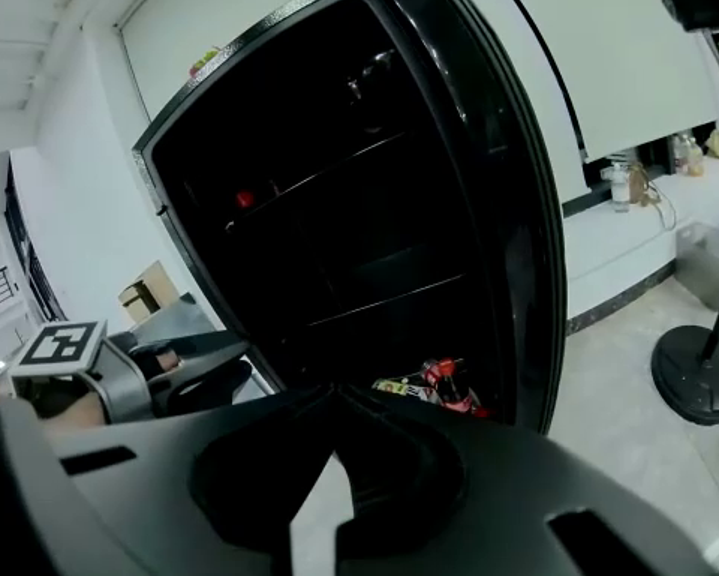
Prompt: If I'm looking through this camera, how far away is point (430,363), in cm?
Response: 64.0 cm

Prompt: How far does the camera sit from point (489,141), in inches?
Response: 5.4 in

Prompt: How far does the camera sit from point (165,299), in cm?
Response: 88.3 cm

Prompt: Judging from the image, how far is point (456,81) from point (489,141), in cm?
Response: 5.0 cm

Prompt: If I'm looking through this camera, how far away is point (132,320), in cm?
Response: 85.8 cm

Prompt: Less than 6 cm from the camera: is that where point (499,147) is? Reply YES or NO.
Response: NO

